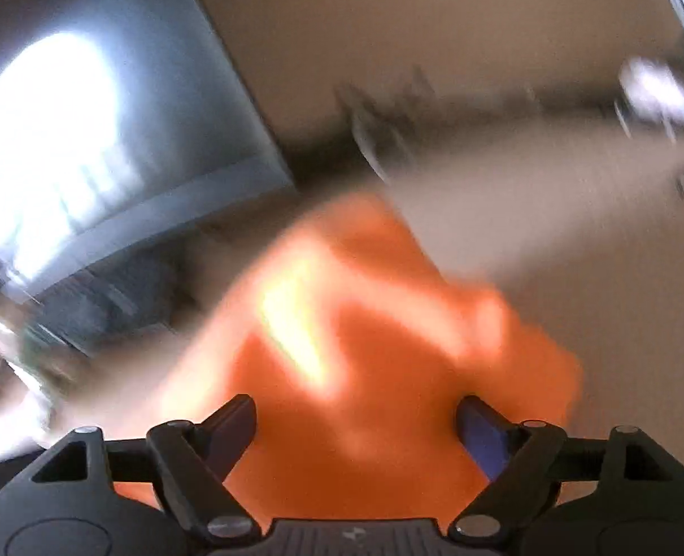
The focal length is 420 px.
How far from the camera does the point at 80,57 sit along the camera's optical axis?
1.054 ft

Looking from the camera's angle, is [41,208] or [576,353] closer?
[576,353]

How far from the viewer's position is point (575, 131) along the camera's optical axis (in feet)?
1.183

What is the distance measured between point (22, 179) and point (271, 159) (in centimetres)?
43.4

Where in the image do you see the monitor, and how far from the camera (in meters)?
[66,147], 0.414 meters

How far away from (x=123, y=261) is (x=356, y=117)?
1.203ft

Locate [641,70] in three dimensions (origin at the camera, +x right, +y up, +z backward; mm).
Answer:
(294, 212, -298)

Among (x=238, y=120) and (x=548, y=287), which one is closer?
(x=548, y=287)

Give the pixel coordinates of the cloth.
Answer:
(377, 373)

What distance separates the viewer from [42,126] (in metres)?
0.399

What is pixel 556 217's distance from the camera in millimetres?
296

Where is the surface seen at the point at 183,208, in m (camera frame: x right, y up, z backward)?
(-0.171, 0.076, -0.426)

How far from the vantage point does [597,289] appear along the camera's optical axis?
23.4cm

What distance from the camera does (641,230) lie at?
0.245 meters

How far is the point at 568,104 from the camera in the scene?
1.248 feet

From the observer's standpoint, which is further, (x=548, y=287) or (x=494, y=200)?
(x=494, y=200)

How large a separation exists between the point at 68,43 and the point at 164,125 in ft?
0.510

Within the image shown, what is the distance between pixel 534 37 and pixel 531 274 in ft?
0.911

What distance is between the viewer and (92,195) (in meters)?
0.456
